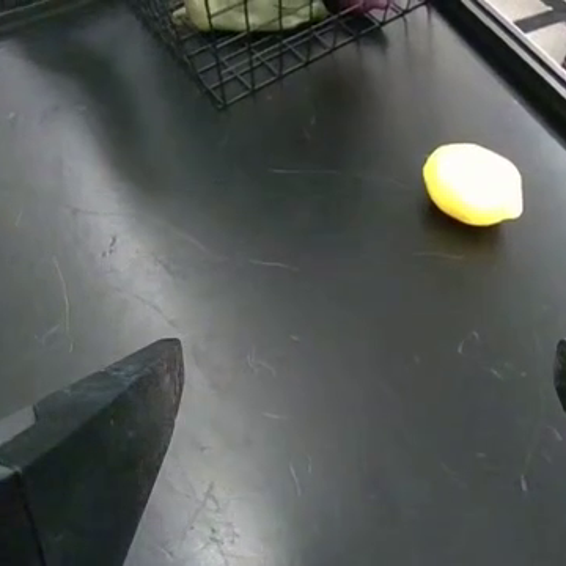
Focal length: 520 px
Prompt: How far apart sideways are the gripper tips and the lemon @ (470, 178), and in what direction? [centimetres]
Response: right: 7.7

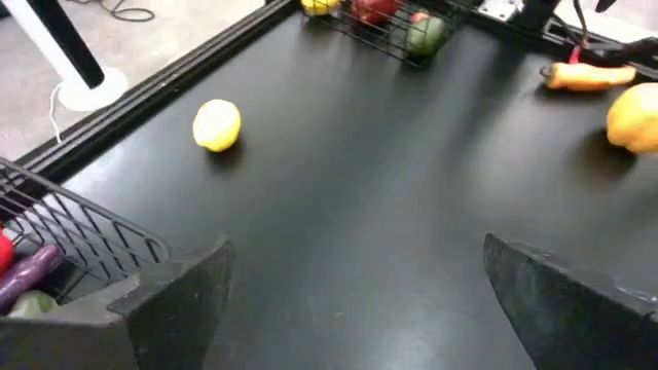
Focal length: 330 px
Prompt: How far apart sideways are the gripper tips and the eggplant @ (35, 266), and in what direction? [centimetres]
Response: left: 27.8

